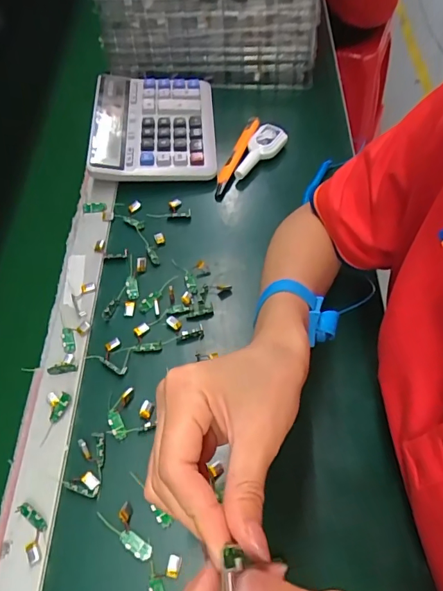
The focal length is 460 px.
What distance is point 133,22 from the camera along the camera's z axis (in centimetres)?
60.8

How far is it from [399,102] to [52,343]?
166.0 cm

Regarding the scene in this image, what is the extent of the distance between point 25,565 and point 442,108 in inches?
17.61

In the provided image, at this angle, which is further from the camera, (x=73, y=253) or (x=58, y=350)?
(x=73, y=253)

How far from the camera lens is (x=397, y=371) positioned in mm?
337

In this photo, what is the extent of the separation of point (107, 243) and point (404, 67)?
4.974 feet

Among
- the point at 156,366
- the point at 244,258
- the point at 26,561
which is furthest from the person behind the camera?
the point at 244,258

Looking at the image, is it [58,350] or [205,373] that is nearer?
[205,373]

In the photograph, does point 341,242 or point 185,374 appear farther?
point 341,242

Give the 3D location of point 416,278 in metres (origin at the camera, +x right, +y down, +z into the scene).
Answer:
(0.129, -0.011, 0.308)

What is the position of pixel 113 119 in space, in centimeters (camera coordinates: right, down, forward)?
(-17.0, -27.5, 71.3)

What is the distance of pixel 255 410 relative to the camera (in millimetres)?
230

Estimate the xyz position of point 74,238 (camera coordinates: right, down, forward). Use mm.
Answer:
(-174, -67, 536)

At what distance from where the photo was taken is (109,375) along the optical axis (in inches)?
17.25

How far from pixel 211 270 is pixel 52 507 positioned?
271 millimetres

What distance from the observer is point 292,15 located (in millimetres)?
583

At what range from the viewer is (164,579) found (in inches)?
13.87

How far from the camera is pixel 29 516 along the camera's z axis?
1.233 feet

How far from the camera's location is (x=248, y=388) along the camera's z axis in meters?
0.234

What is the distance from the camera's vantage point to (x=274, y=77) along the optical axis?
25.54 inches

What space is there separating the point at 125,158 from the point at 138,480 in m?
0.363

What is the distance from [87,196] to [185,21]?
262 millimetres

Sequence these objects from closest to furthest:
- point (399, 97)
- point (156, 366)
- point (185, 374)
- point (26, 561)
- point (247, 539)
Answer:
point (247, 539)
point (185, 374)
point (26, 561)
point (156, 366)
point (399, 97)
